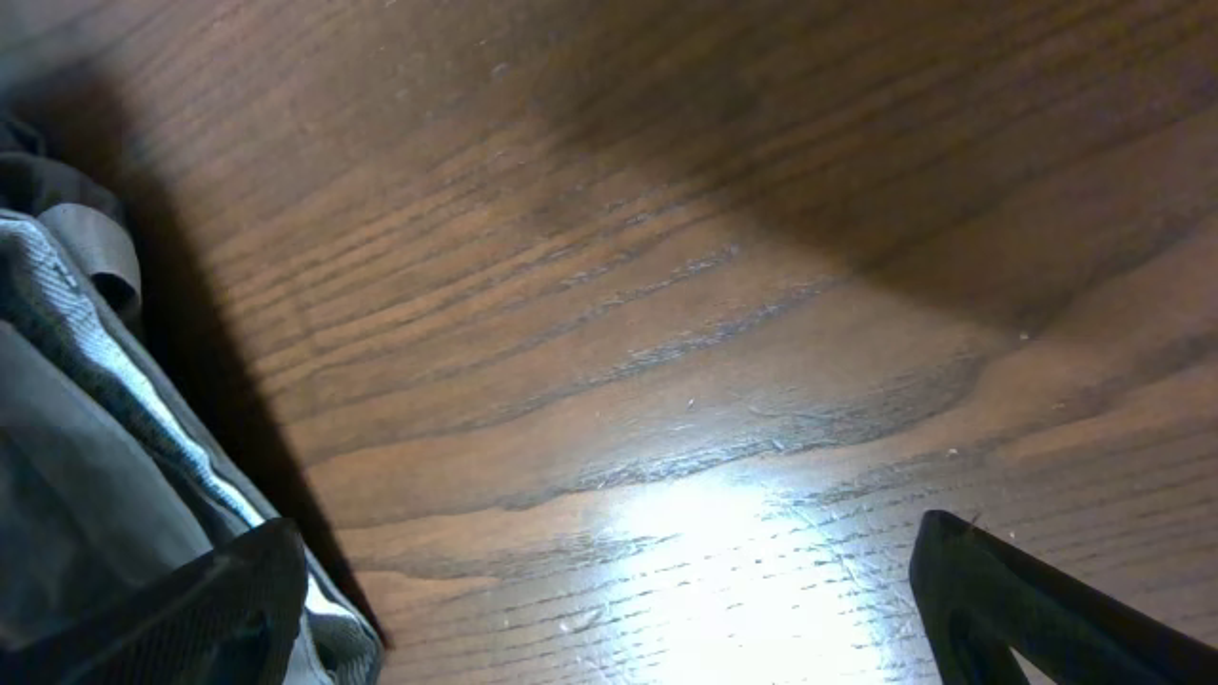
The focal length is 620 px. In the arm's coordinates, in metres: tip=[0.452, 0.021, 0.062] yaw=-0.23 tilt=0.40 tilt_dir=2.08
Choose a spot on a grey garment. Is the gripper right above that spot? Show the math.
Grey garment: at (61, 320)
Going straight down, the gripper lands at: (680, 436)
Offset right in the picture ≈ -0.174 m
Offset up in the picture ≈ 0.029 m
Picture right, in the arm's axes = (cos(yaw), sin(yaw)) = (cos(-0.23), sin(-0.23)) = (0.974, -0.228)
Picture up, in the arm's axes = (-sin(yaw), cos(yaw)) = (0.228, 0.974)
Move = offset right × picture right + offset up × picture up = -0.174 × (0.974, -0.228) + 0.029 × (0.228, 0.974) = (-0.163, 0.068) m
New position = tip + move = (0.452, 0.021) + (-0.163, 0.068) = (0.289, 0.089) m
Length of the move = √((-0.163)² + 0.068²) = 0.177 m
Lined up (within 0.02 m)? 0.177 ≥ 0.02, so no
